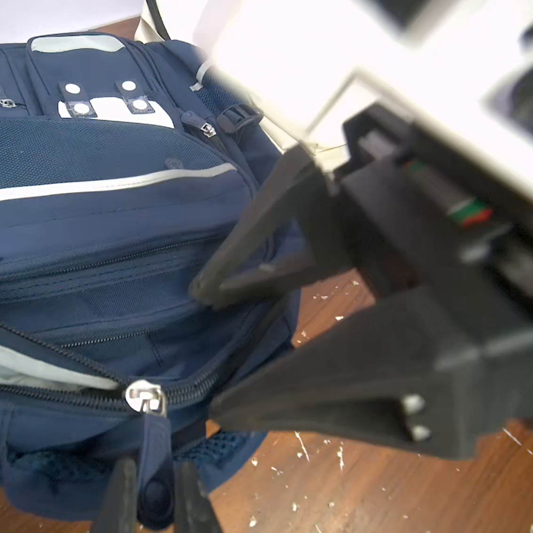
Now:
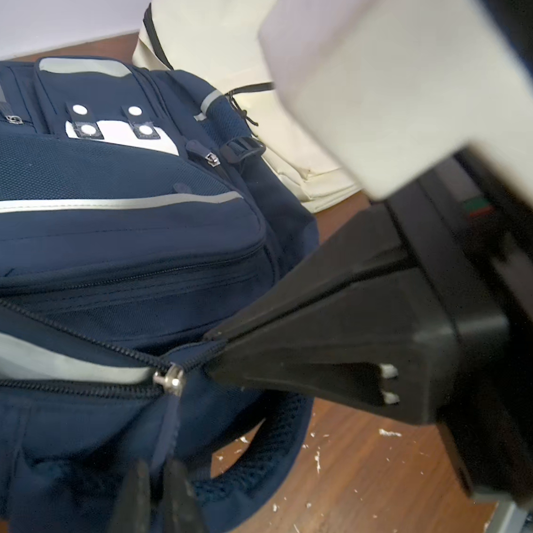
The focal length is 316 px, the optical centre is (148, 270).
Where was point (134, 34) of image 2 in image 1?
[137, 17]
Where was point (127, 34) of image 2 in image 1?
[131, 17]
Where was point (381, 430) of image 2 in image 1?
hidden
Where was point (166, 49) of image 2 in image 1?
[169, 28]
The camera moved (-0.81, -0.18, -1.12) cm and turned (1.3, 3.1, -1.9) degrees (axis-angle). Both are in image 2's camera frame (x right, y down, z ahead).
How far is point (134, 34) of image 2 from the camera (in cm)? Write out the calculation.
Match in image 1: (137, 17)
Lens distortion: small, but non-square pixels can throw off triangulation
Depth: about 55.5 cm
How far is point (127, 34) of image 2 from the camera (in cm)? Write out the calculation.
Match in image 1: (131, 17)
Lens distortion: small, but non-square pixels can throw off triangulation
Depth: about 55.3 cm
